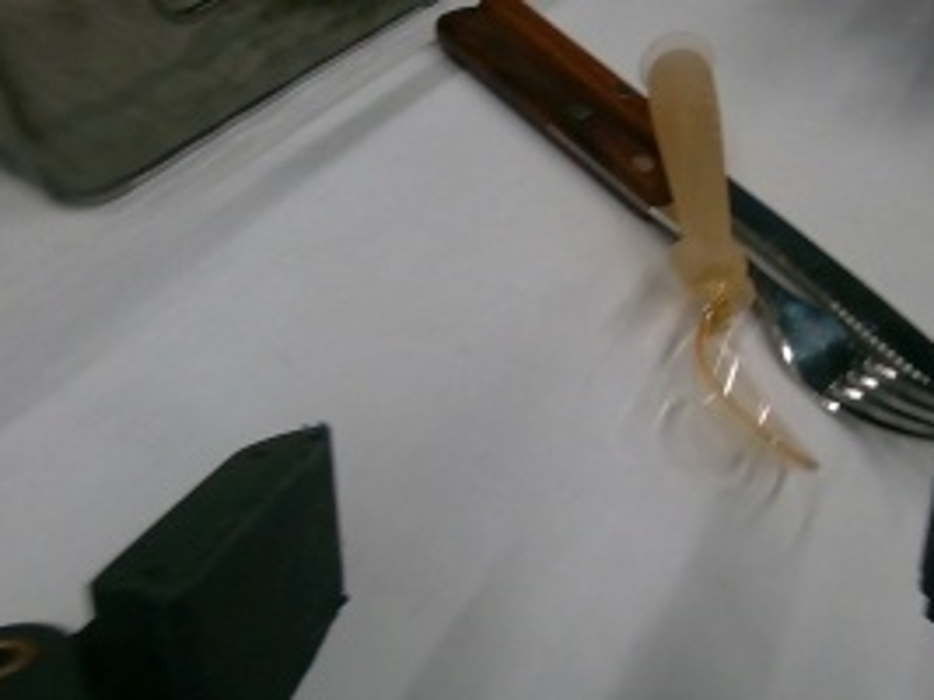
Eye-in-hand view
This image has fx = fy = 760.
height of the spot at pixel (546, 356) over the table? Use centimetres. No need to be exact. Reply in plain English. The spot at pixel (546, 356) is 0 cm above the table.
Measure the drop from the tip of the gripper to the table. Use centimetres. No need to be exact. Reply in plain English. The fingertips are 3 cm off the table.
